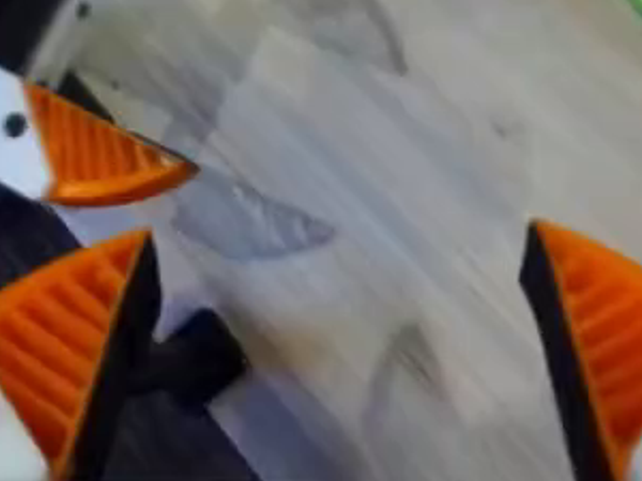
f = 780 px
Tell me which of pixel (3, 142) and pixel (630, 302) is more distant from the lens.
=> Pixel (3, 142) is the farther one.
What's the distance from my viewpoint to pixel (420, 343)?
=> 44.6 centimetres or so.
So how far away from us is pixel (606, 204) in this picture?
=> About 42.0 centimetres.
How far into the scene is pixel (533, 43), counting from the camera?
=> Close to 43.6 centimetres.
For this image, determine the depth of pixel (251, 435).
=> Pixel (251, 435) sits about 47.3 centimetres away.
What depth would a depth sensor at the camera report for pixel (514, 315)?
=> Around 43.2 centimetres.
